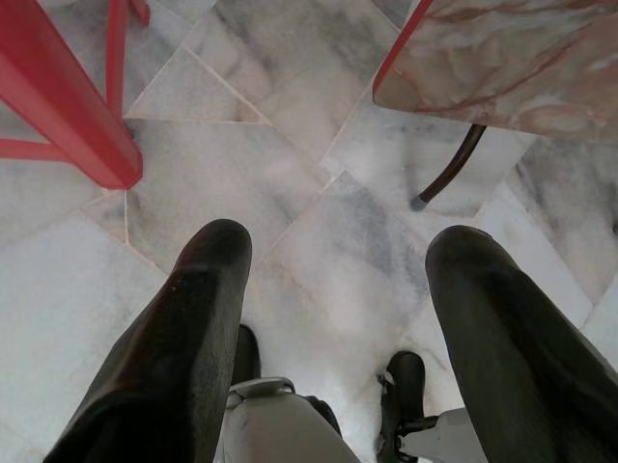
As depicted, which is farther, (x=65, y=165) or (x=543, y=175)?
(x=543, y=175)

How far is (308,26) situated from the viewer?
75.1 centimetres

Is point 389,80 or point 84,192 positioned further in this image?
point 84,192

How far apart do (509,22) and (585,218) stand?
647 mm

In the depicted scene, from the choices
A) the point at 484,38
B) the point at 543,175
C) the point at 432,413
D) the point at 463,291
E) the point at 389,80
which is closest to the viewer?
the point at 463,291

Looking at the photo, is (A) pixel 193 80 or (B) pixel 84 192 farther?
(A) pixel 193 80

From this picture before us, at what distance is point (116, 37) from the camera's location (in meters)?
0.556

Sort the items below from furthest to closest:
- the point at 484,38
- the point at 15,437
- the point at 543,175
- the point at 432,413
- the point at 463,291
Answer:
the point at 543,175
the point at 432,413
the point at 15,437
the point at 484,38
the point at 463,291

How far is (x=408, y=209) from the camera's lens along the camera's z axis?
2.403 ft

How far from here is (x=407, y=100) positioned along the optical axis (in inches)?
18.15

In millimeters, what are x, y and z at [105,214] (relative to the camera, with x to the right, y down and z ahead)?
(-326, -33, 628)

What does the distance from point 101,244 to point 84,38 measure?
1.149 feet

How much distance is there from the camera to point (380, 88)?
43.9cm

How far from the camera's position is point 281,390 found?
378 millimetres

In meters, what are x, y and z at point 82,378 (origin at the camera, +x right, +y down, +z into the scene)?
(-0.342, 0.215, 0.591)

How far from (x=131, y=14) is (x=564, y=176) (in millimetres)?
887

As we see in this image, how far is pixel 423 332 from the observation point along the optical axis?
702 mm

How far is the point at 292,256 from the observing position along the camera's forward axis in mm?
676

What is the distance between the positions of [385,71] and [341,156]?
1.018 feet

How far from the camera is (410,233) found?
28.58 inches

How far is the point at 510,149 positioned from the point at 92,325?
0.829 metres

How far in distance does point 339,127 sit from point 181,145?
0.283 m

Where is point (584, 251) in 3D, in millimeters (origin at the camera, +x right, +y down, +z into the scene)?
(562, 32, 804)
